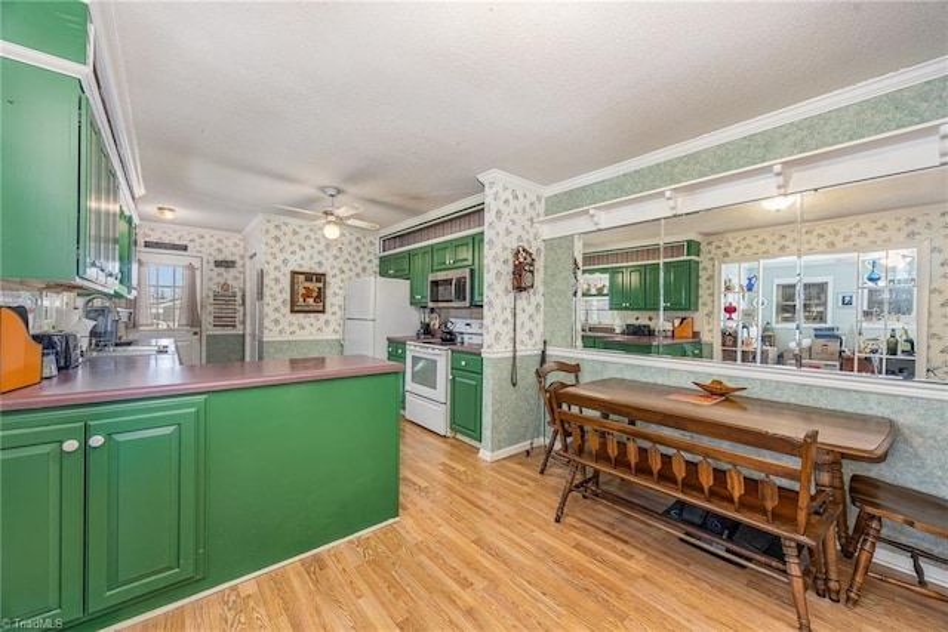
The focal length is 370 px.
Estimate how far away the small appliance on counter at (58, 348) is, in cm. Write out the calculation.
Endpoints: (32, 337), (78, 337)
Physical span ≈ 22.7 cm
Apparent span = 78 - 32 = 46 px
Depth = focal length × physical span / apparent span = 370 × 22.7 / 46 = 182.6 cm
